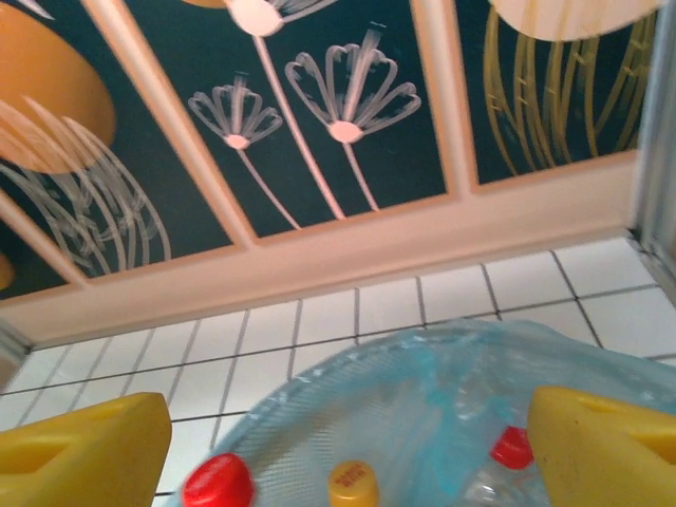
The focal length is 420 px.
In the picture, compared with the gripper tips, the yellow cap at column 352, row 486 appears lower.
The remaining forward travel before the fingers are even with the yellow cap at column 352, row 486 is 0.09m.
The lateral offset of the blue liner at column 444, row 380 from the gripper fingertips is 0.05m to the right.
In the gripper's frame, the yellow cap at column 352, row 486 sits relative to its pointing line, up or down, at 0.16m down.
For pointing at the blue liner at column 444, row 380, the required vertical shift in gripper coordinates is down.
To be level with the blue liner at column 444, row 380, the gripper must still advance 0.10m.
